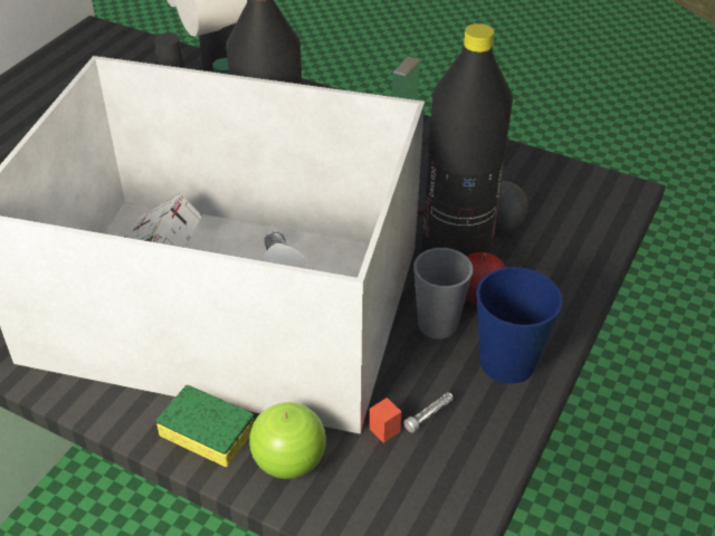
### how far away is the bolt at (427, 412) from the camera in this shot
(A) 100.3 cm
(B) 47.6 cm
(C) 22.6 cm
A

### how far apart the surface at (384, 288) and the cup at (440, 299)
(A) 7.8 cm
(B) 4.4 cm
A

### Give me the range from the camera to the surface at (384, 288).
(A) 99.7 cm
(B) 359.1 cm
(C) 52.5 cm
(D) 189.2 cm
A

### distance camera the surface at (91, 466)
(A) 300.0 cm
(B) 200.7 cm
B

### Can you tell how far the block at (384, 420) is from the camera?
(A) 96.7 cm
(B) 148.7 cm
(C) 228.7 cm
A

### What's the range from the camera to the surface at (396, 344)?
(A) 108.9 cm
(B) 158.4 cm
A

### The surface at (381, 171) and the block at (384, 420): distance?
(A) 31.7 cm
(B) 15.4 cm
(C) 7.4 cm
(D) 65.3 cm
A

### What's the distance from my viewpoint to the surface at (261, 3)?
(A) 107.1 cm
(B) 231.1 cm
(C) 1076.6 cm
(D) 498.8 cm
A

